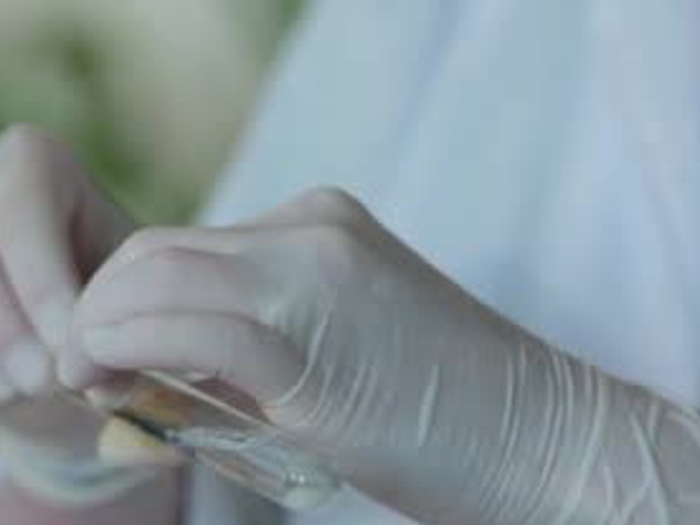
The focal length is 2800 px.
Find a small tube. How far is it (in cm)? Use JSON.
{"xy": [226, 442], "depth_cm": 75.7}
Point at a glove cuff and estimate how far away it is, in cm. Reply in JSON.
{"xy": [658, 500], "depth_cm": 73.2}
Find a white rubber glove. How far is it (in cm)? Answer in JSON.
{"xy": [429, 394], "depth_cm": 73.0}
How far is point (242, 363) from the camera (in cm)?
71.1
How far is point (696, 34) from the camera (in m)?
0.848
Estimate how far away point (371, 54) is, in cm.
92.2
